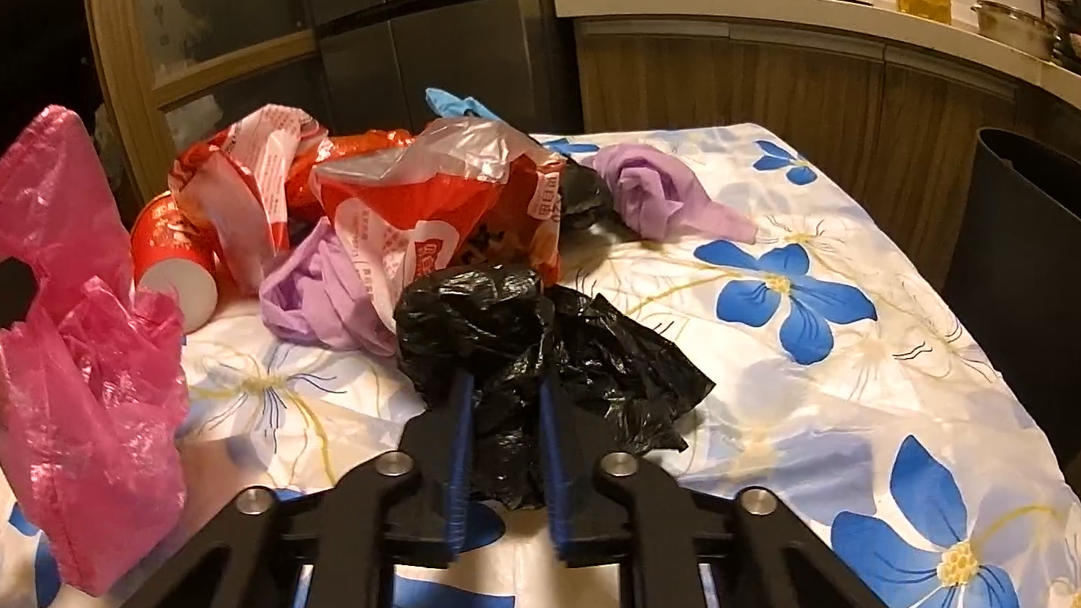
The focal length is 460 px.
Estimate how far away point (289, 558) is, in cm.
6.1
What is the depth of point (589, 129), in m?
0.944
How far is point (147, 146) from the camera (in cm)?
84.3
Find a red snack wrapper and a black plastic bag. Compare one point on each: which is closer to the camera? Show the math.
Red snack wrapper: at (471, 192), depth ≈ 13.5 cm
Black plastic bag: at (487, 320), depth ≈ 11.4 cm
Compare the depths: 11.4 < 13.5
Closer to the camera: black plastic bag
